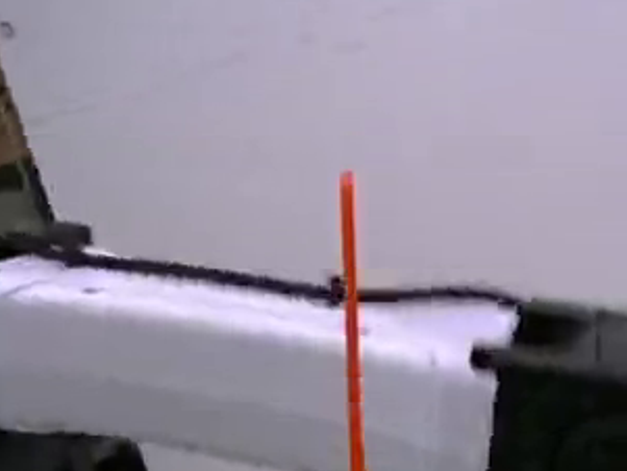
**i need the depth for point 413,113
Give it in m. Roughly is fine.**
0.79

**i need the depth for point 400,161
Give it in m. Roughly is fine.**
0.79

**i need the depth for point 292,94
Give it in m. Roughly is fine.**
0.79

**i need the depth for point 450,161
Give it in m. Roughly is fine.**
0.79

**i need the depth for point 455,119
Give it in m. Roughly is fine.**
0.78

**i need the depth for point 617,253
Give it in m. Roughly is fine.**
0.78

